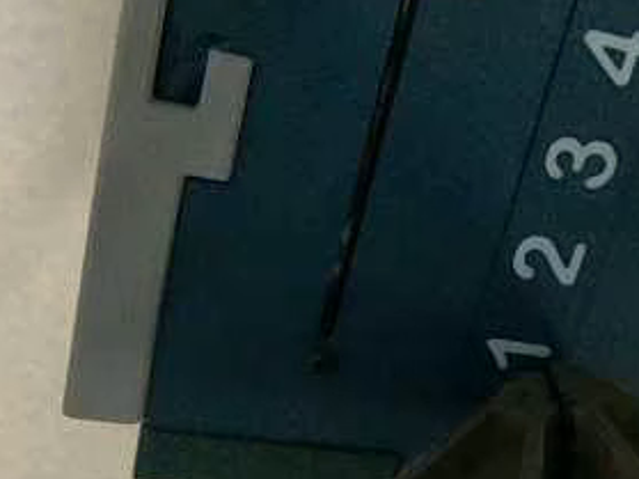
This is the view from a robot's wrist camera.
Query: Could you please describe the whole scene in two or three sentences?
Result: This is a dim, close-up view of a dark blue panel with a narrow dark slot running down it and white numerals along the right side. A pale grey strip with a notched, hook-like projection runs along the left edge, beside a light beige surface. A dark, blurry shape, probably part of the gripper, shows at the bottom right.
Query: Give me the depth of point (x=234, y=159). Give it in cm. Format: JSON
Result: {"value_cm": 12.7}
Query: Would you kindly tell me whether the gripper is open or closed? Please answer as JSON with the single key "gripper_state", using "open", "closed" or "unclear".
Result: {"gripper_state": "unclear"}
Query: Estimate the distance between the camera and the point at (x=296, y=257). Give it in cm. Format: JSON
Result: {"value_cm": 13.3}
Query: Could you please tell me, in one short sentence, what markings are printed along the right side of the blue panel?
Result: The white numerals 1, 2, 3 and 4 are printed there.
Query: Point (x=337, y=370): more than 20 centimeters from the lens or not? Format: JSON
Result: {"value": false}
